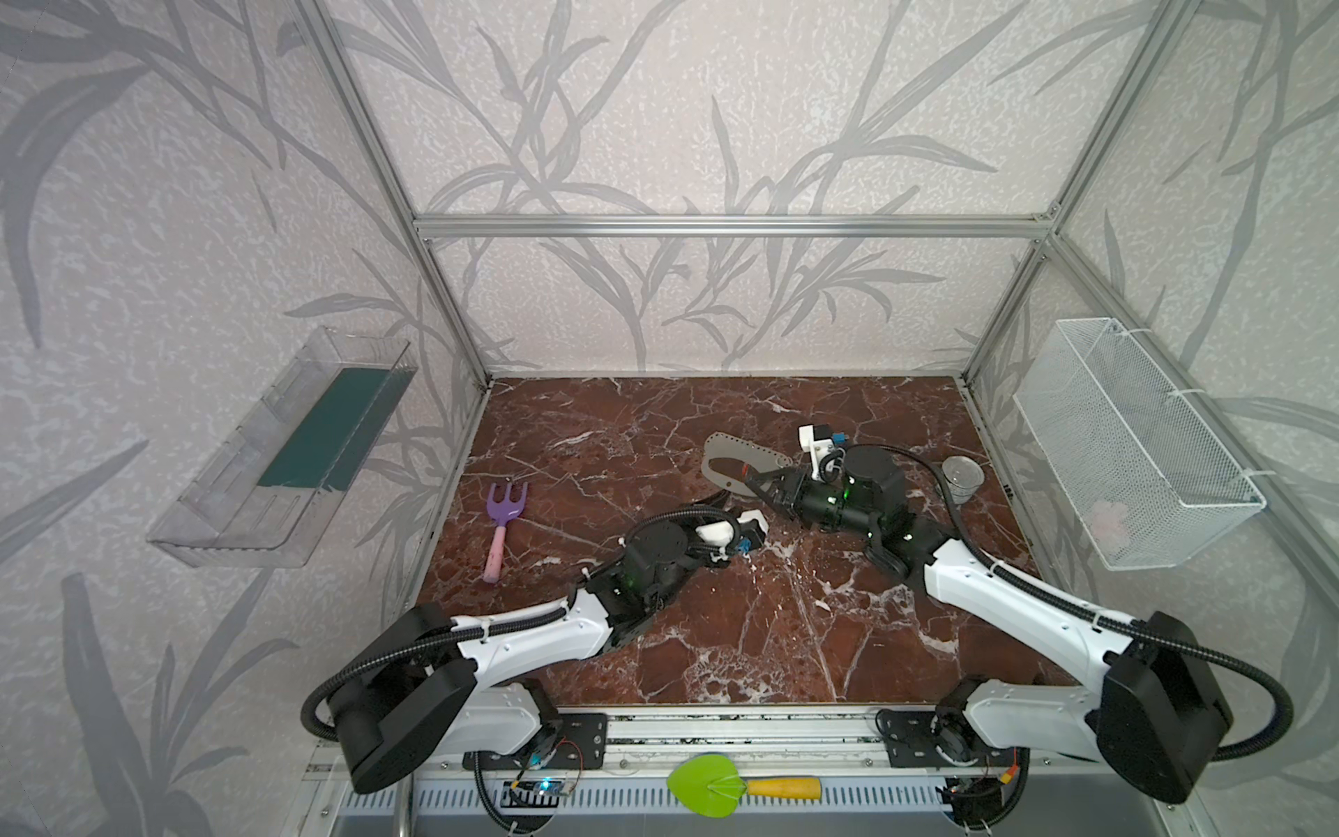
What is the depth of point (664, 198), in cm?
94.6
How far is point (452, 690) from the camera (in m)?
0.419
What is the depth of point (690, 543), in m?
0.692
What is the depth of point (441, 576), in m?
0.920
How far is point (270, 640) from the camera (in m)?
0.680
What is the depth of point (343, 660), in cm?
81.7
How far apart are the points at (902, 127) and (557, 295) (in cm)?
72.6
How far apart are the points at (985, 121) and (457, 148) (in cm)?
88.7
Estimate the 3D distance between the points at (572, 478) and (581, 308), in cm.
37.7
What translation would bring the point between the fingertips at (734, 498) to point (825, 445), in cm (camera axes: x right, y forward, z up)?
12.9, -4.9, 8.4
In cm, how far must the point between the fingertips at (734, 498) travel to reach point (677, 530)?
18.4
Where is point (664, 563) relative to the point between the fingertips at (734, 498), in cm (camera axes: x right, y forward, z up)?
-9.1, -19.4, -4.6
